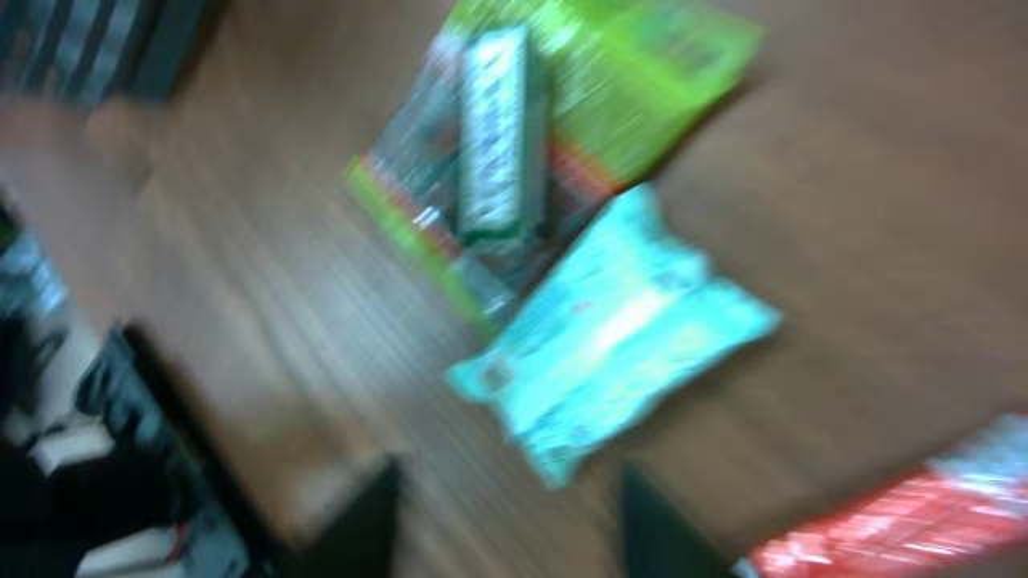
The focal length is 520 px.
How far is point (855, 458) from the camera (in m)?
0.205
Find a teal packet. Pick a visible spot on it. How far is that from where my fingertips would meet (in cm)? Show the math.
Where the fingertips would meet: at (507, 478), depth ≈ 9.5 cm
Teal packet: at (630, 320), depth ≈ 21.8 cm
Forward = object depth - fingertip depth = 21.8 - 9.5 = 12.3 cm
Right of the fingertips ≈ 5.1 cm
Down from the fingertips ≈ -2.1 cm
Straight-line distance = sqrt(forward^2 + right^2 + down^2) = sqrt(12.3^2 + 5.1^2 + (-2.1)^2) = 13.5 cm
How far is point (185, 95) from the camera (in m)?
0.418
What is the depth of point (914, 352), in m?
0.197
